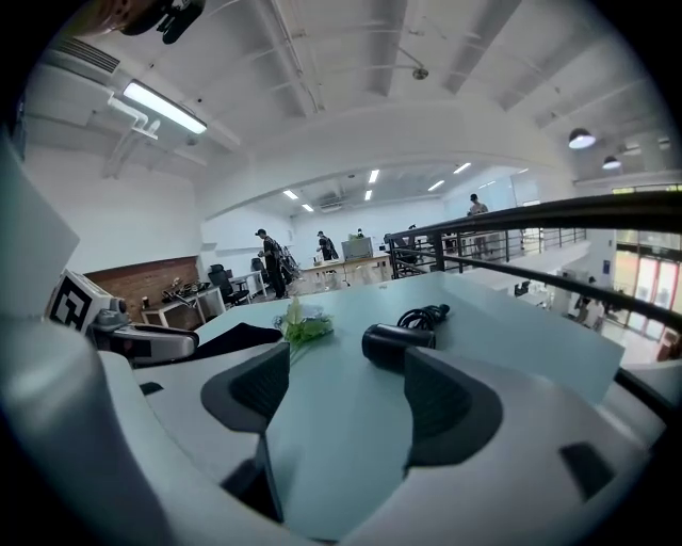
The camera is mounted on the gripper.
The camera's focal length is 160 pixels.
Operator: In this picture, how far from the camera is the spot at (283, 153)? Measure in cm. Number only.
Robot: 231.2
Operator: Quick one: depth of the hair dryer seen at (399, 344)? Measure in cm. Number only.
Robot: 23.6
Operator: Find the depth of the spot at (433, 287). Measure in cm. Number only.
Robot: 58.3
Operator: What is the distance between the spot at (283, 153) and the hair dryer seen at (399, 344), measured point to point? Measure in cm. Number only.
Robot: 316.3
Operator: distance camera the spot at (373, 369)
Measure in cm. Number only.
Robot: 25.9
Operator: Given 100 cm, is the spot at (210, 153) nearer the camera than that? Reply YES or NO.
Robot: NO.
